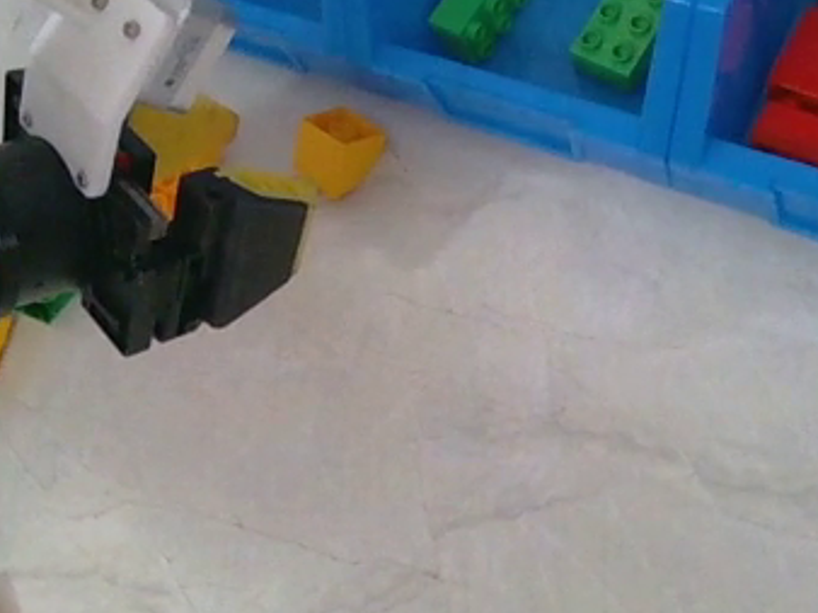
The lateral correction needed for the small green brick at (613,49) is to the right.
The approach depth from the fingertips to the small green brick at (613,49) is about 14 inches.
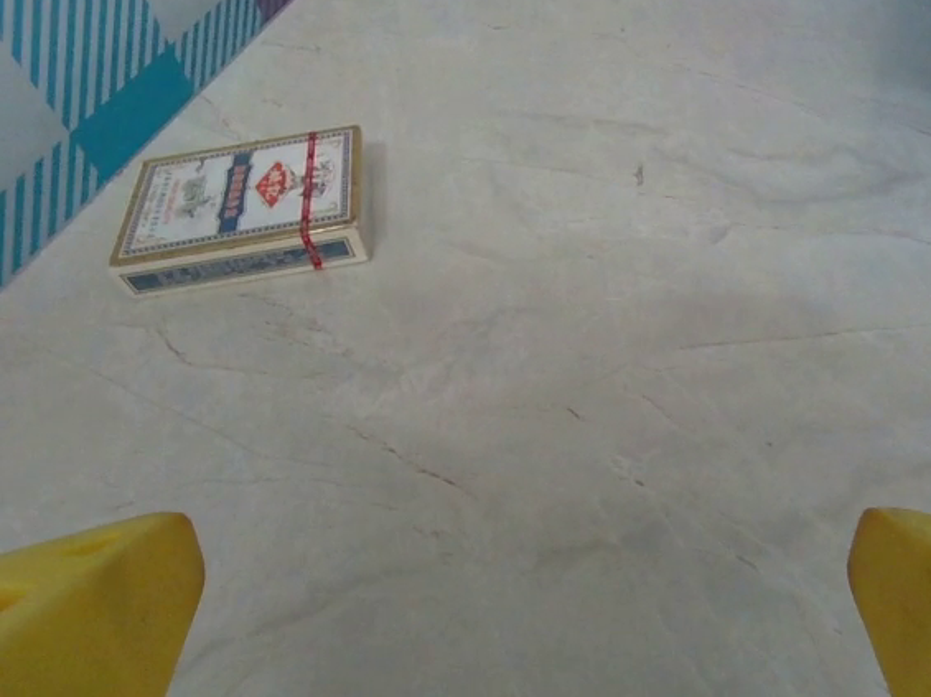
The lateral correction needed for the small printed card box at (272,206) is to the left.
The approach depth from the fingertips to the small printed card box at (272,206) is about 6 inches.
